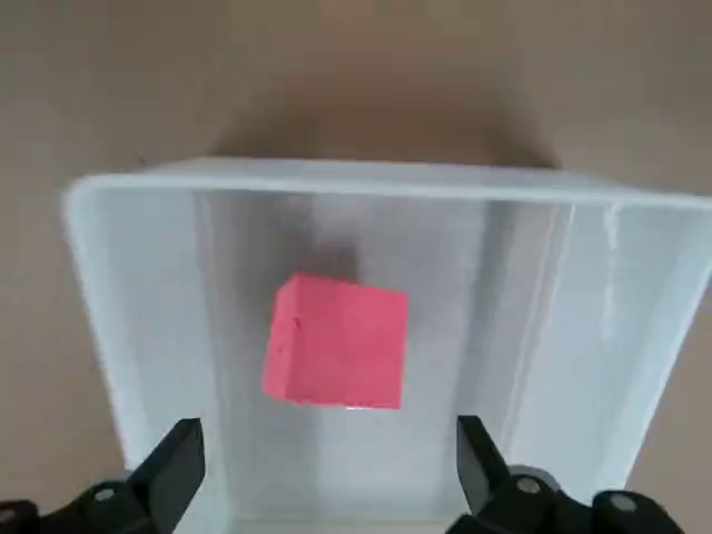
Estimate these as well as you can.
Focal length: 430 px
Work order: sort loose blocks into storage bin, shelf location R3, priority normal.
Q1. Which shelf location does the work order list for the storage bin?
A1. The work order lists shelf location R3.

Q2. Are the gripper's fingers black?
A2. Yes, they're black.

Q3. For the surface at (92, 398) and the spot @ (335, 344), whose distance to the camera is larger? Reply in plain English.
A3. Between the surface at (92, 398) and the spot @ (335, 344), the greater distance from the camera belongs to the surface at (92, 398).

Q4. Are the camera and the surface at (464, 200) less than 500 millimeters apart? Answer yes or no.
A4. yes

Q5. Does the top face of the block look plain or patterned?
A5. The top face of the block looks plain, in one solid pink colour.

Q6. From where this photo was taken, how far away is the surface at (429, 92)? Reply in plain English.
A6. In camera coordinates, the surface at (429, 92) has a depth of 231 millimeters.

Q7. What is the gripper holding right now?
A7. Nothing, its fingers are empty.

